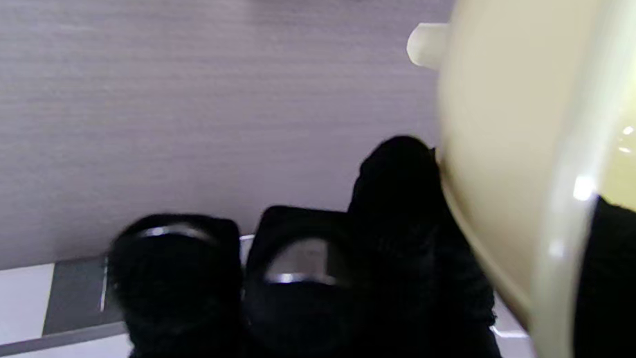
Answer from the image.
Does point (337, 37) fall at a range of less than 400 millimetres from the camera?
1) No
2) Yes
2
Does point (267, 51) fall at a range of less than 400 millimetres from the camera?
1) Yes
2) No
1
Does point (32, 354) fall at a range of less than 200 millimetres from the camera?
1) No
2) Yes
1
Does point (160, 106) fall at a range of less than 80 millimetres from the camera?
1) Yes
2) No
2
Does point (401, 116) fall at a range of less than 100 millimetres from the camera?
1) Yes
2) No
2
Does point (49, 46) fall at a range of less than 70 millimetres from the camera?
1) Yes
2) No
2
